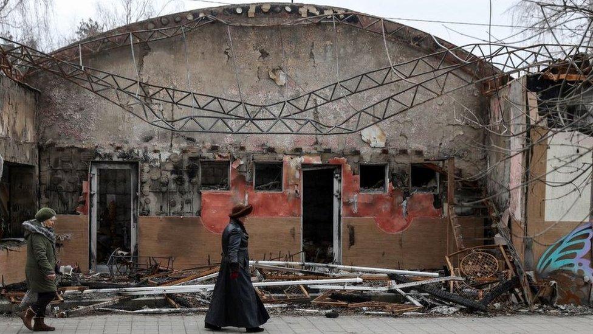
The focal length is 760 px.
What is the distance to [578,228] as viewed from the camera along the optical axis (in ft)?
47.5

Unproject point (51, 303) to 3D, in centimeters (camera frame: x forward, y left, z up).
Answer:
(1202, 389, -216)

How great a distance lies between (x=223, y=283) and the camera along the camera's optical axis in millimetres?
10398

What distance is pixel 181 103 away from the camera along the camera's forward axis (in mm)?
17531

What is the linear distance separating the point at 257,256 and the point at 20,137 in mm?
5796

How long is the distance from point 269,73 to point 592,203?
7614 millimetres

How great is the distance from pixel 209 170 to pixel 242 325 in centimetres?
778

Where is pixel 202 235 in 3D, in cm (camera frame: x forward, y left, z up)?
(1731, 215, -156)

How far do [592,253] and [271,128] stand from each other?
23.5ft

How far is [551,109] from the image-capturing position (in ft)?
25.8

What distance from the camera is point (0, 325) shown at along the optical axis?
11.0m

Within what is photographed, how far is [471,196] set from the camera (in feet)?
58.0

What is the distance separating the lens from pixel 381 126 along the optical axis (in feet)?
58.1

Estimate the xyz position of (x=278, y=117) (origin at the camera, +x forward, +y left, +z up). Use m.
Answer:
(15.68, 0.37, 1.02)

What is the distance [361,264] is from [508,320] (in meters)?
5.59

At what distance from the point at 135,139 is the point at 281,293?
5719 millimetres

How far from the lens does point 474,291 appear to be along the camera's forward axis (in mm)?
13656

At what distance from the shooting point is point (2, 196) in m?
16.0
